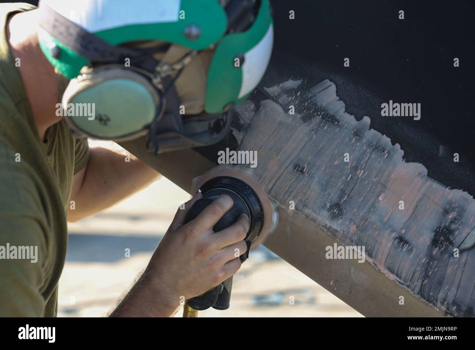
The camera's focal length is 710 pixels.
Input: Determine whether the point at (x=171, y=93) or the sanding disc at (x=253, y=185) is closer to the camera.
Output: The point at (x=171, y=93)
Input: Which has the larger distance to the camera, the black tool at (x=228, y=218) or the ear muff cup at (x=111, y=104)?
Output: The black tool
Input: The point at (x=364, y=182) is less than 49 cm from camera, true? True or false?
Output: False
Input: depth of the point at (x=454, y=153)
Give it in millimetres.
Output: 928 mm
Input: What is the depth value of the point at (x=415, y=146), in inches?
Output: 36.7 in
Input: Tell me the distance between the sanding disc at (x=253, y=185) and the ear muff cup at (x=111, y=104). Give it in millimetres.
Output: 248 mm
